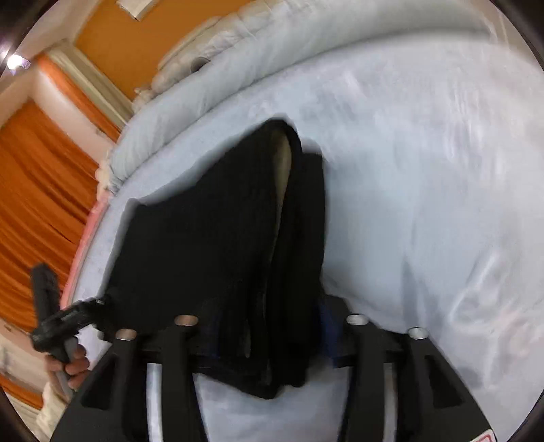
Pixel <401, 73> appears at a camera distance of 17.9 centimeters.
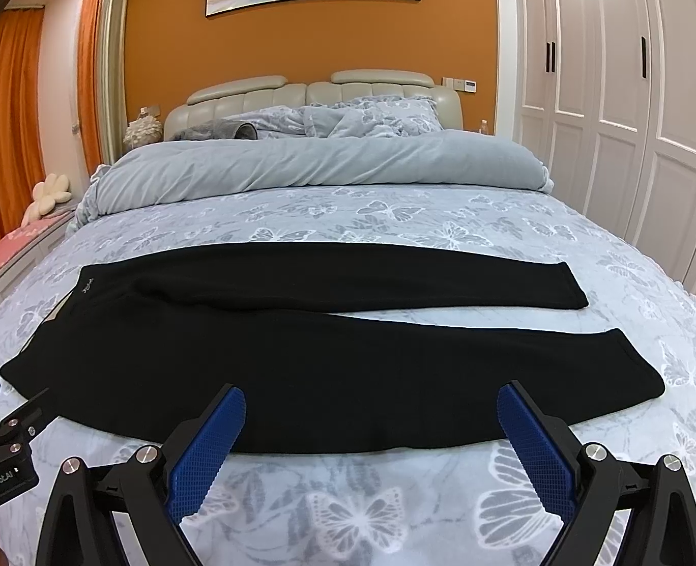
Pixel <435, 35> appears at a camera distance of 160.2 centimeters.
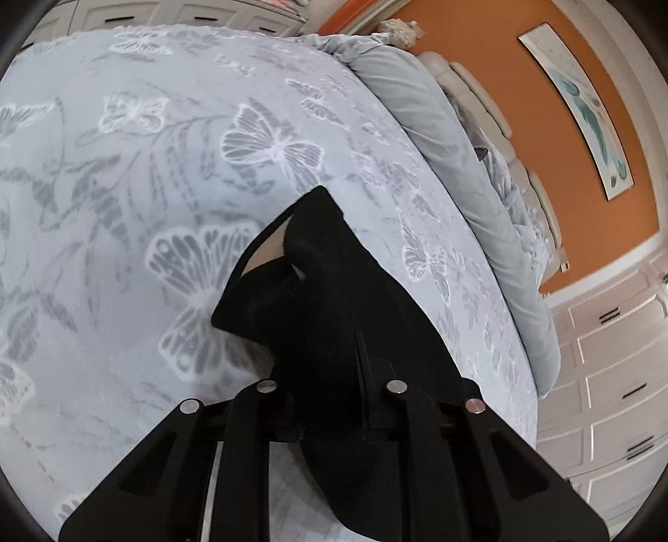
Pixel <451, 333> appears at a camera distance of 35.3 centimeters.
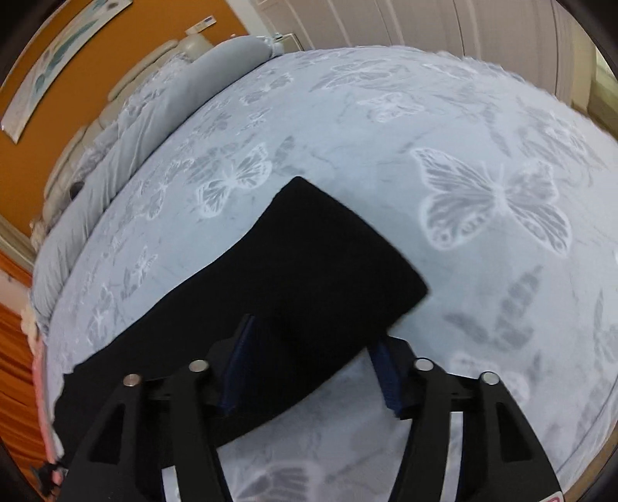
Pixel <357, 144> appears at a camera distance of 20.3 centimeters.
